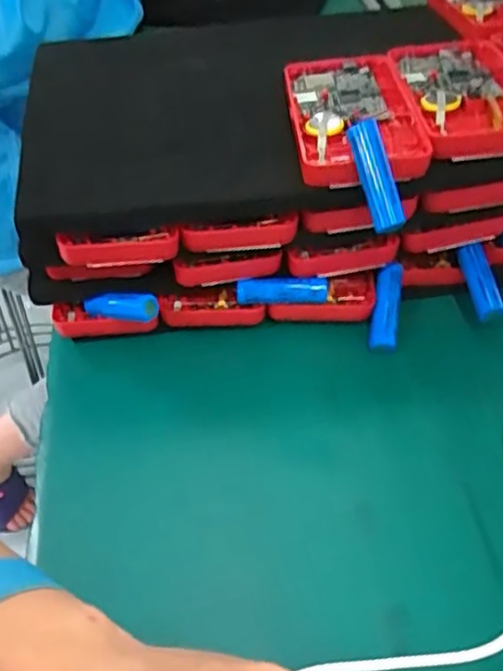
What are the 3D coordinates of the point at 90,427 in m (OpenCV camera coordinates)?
(-0.097, 0.055, 0.395)

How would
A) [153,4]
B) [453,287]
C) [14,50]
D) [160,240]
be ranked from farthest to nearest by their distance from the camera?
[153,4] > [14,50] > [453,287] > [160,240]

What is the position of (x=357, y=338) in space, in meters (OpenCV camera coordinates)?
(0.060, 0.002, 0.392)

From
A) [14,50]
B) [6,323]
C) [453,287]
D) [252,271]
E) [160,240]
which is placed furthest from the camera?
[6,323]

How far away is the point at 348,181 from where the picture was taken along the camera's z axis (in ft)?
1.100

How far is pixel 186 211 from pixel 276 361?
0.112 meters

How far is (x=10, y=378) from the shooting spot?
54.52 inches

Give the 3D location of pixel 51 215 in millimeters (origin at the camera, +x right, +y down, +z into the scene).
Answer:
(-97, -58, 320)

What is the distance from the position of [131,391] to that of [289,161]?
160 mm

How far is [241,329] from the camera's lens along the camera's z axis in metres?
0.397

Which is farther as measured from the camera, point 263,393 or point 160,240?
point 263,393

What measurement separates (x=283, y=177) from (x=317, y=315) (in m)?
0.087

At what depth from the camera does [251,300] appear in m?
0.379

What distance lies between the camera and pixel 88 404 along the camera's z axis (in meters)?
0.396

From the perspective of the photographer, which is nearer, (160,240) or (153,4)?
(160,240)

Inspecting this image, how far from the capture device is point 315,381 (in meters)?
0.393

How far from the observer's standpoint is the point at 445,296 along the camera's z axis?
418mm

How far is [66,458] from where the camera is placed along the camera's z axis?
38.6cm

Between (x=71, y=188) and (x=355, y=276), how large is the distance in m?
0.169

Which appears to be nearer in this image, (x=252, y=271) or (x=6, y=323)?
(x=252, y=271)

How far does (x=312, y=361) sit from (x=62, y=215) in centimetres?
16.5

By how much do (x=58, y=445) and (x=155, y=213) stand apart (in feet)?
0.504

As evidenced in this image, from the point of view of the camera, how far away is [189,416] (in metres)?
0.402
